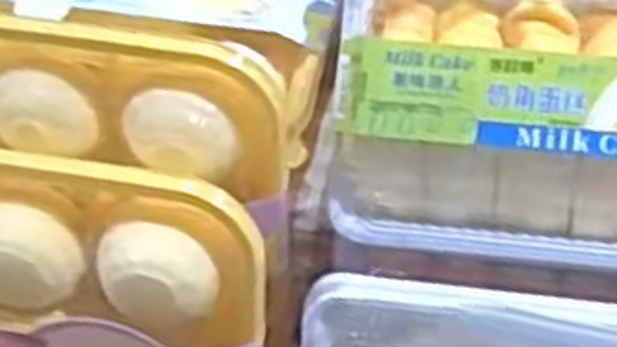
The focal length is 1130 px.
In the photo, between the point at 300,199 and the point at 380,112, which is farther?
the point at 300,199

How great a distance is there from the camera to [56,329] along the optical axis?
0.481 m

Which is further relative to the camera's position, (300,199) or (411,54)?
(300,199)

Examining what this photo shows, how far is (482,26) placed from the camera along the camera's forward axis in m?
0.501

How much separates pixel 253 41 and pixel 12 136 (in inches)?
5.99

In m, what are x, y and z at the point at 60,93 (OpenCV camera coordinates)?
(-0.104, -0.034, 0.475)

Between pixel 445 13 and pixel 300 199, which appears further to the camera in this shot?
pixel 300 199

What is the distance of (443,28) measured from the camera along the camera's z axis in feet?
1.643

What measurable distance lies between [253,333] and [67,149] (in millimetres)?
113

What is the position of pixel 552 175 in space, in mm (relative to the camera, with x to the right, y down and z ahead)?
(101, 1, 472)

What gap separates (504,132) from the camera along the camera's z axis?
45.6cm

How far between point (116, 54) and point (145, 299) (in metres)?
0.104

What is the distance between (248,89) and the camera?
465mm

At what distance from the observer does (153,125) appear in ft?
1.556

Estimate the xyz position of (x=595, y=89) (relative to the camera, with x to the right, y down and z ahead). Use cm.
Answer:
(11.4, -3.3, 45.0)

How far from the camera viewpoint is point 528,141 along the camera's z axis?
0.455 meters

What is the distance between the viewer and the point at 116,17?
606 millimetres

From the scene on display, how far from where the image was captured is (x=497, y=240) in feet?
1.622

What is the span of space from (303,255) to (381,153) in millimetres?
106
